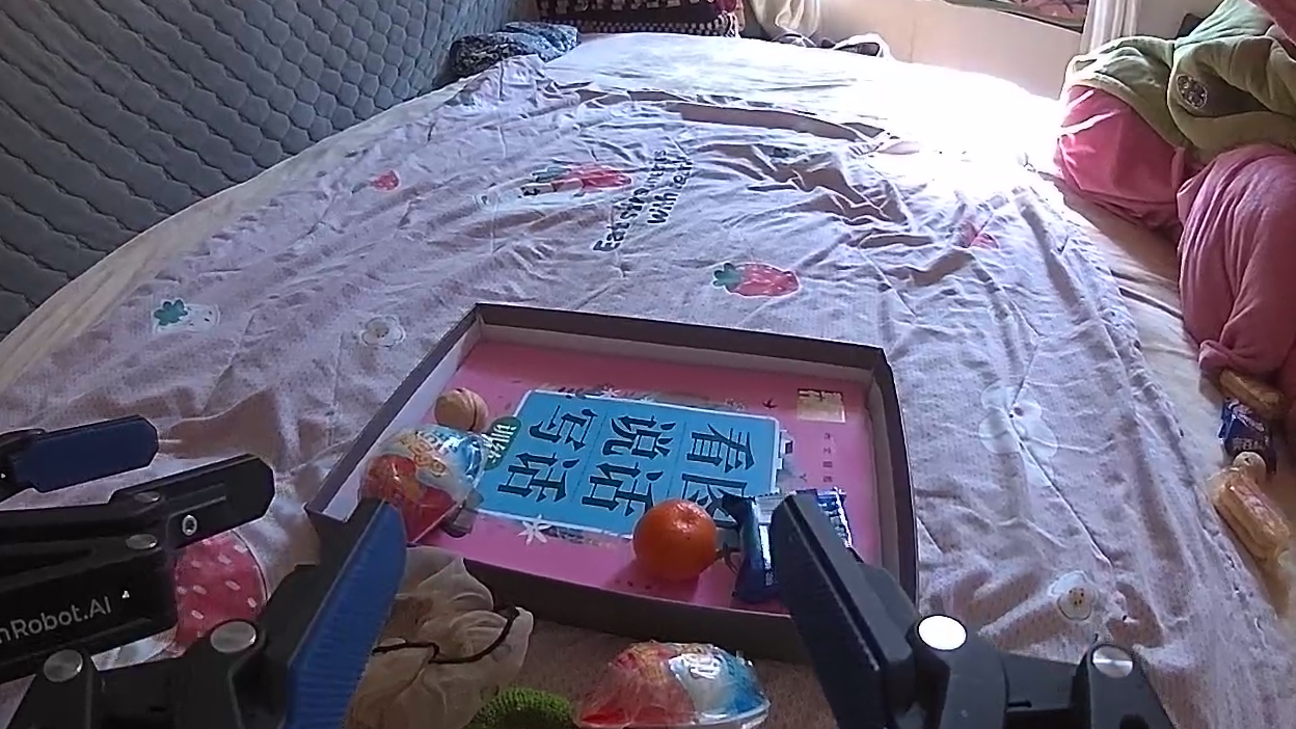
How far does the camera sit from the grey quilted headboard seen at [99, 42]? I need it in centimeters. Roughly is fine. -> 57 centimeters
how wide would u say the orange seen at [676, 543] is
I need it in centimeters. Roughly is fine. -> 4 centimeters
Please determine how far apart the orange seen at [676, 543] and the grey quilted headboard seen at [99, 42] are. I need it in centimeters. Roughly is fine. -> 87 centimeters
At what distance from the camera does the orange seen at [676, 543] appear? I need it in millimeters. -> 285 millimeters
